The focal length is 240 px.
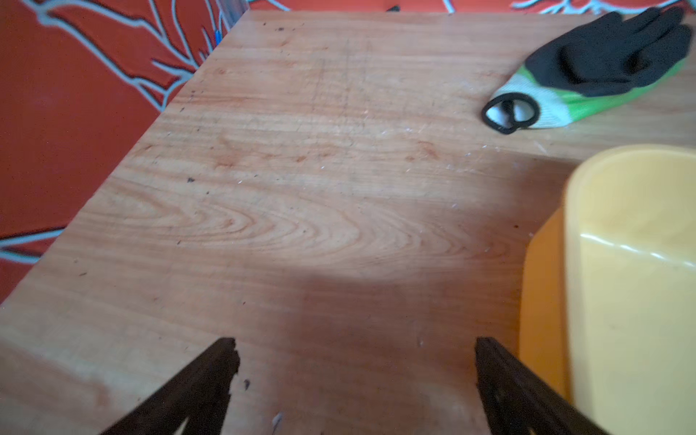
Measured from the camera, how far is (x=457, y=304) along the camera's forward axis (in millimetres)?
152

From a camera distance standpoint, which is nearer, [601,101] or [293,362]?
[293,362]

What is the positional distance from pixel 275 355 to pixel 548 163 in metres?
0.244

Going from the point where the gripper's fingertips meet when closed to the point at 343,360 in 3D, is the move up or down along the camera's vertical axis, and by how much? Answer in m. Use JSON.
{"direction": "down", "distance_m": 0.030}

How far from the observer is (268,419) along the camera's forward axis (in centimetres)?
13.0

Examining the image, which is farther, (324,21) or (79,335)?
(324,21)

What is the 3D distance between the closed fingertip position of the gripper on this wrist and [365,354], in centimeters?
5.5

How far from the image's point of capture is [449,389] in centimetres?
13.1

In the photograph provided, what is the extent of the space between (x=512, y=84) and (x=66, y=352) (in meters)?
0.389

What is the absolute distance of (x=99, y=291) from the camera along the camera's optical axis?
17.6cm

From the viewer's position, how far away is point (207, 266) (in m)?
0.178

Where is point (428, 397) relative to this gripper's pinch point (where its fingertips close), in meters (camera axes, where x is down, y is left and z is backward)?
(0.042, -0.042, -0.034)

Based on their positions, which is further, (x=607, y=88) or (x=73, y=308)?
(x=607, y=88)

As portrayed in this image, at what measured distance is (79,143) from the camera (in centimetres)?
23.3

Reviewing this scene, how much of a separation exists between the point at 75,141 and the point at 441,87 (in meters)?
0.364

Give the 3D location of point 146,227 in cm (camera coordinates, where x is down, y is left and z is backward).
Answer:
(1.2, 16.8, -20.1)

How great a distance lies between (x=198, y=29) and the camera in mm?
344

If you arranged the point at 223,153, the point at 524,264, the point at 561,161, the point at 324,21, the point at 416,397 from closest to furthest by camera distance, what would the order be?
the point at 416,397 < the point at 524,264 < the point at 561,161 < the point at 223,153 < the point at 324,21

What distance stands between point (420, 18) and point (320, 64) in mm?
167

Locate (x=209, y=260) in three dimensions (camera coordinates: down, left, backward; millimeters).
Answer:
(33, 104, -181)

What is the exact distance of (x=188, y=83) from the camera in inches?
12.29

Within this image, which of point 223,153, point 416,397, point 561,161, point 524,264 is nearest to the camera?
point 416,397

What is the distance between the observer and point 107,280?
0.590 ft

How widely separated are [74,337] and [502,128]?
13.95 inches

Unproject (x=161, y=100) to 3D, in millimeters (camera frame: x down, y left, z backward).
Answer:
(-131, 235, -304)

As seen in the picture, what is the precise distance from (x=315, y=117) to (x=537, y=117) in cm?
19.8

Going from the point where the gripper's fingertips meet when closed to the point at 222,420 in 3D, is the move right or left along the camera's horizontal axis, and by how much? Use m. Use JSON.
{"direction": "left", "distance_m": 0.046}
